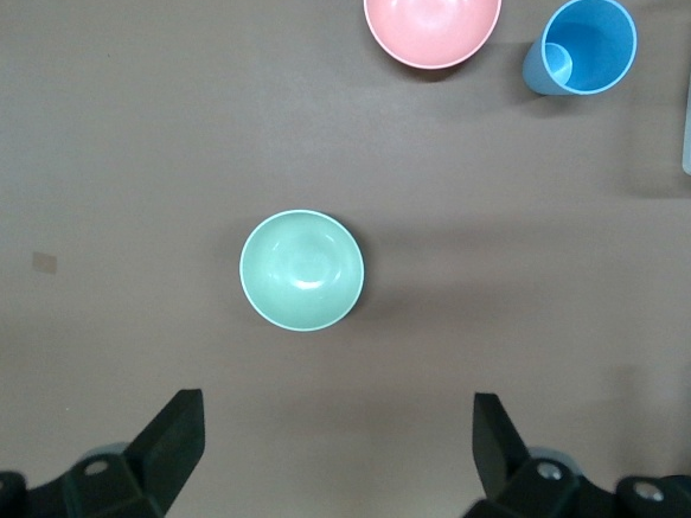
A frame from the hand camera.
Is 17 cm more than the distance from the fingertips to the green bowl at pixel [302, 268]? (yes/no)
No
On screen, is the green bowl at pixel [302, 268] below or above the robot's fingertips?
Above
